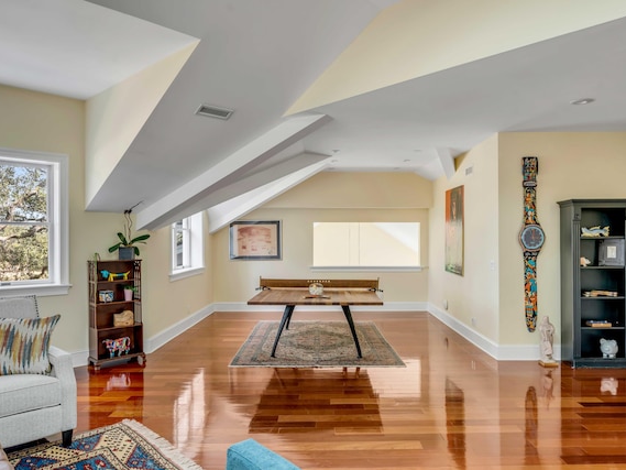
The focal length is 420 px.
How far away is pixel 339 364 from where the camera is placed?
4276 mm

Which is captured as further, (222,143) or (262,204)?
(262,204)

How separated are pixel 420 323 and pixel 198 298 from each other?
3.58 m

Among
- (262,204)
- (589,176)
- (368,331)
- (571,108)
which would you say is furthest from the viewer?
(262,204)

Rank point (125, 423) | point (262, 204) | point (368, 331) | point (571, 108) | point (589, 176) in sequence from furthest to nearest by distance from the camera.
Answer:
1. point (262, 204)
2. point (368, 331)
3. point (589, 176)
4. point (571, 108)
5. point (125, 423)

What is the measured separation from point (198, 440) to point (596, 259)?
4435 mm

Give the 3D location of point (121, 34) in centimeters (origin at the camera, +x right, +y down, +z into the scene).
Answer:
(-124, -130, 273)

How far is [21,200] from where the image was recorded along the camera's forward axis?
4140 millimetres

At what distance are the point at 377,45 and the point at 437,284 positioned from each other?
4.89 metres

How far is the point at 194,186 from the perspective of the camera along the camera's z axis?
459 centimetres

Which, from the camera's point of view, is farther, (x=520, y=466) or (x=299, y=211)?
(x=299, y=211)

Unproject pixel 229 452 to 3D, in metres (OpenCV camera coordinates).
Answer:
(-0.24, 0.62, 1.18)

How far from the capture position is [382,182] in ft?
24.5

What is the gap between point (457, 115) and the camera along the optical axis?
378 cm

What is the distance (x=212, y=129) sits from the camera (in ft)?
11.9

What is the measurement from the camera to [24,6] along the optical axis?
2400mm

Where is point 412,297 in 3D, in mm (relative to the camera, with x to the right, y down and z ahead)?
(1842, 1164, 7686)

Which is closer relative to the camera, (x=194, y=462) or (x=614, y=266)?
(x=194, y=462)

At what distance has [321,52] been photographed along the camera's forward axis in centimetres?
308

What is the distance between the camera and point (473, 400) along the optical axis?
11.1 feet

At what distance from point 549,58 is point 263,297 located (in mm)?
3396

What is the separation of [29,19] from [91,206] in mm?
2158

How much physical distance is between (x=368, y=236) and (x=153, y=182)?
4.47m
